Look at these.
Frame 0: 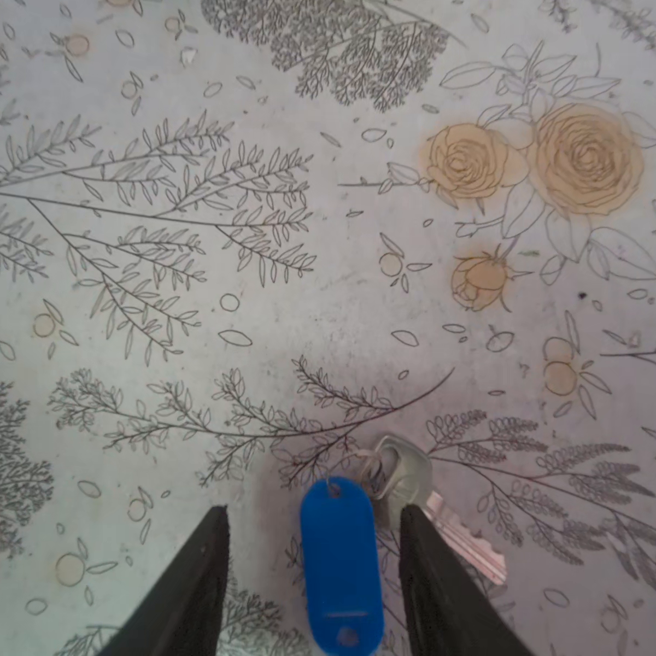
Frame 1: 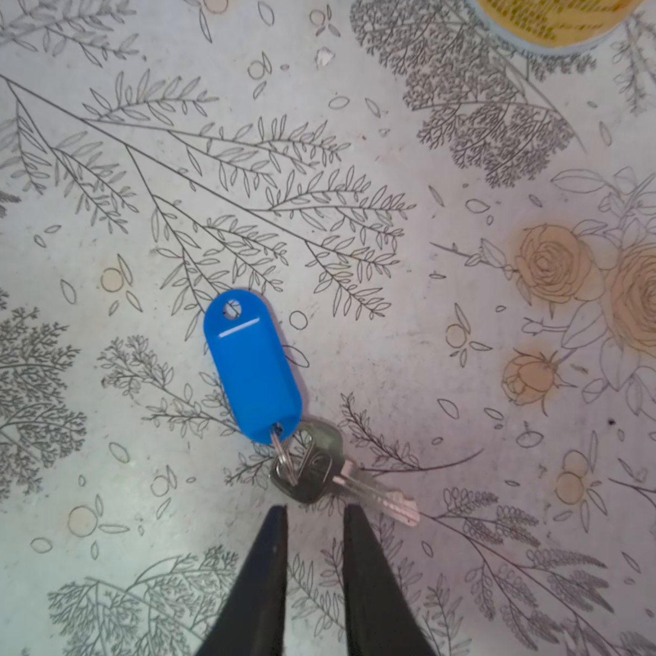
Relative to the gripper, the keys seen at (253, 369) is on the left.
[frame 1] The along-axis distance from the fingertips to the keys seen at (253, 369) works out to 38mm.
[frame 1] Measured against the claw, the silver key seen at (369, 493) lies right.
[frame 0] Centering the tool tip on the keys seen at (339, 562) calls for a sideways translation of 8mm right.
